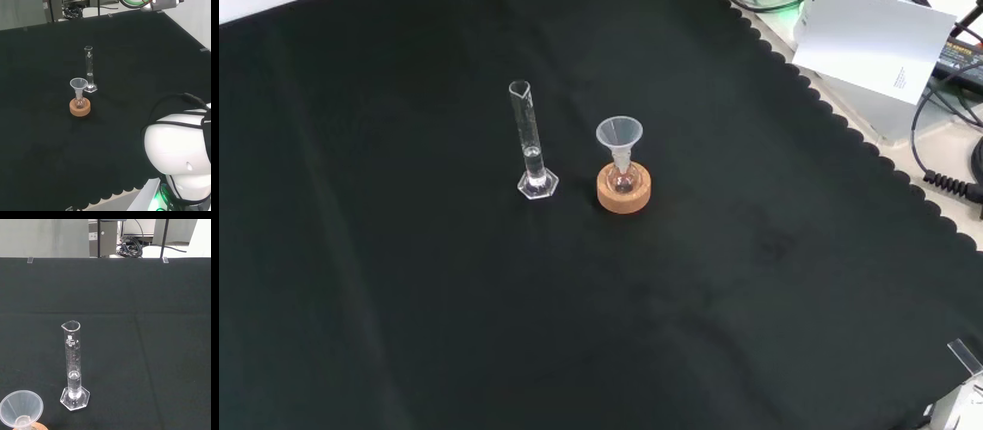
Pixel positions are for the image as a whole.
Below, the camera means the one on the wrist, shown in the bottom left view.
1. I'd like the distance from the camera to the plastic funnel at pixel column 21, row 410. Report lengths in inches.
17.3 in
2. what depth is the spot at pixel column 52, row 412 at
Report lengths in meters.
0.554 m
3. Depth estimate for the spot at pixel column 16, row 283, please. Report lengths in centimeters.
89.9 cm
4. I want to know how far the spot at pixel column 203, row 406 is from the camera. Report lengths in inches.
22.9 in
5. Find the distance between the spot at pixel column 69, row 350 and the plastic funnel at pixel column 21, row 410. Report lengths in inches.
4.7 in
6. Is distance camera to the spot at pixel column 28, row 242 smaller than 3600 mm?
yes
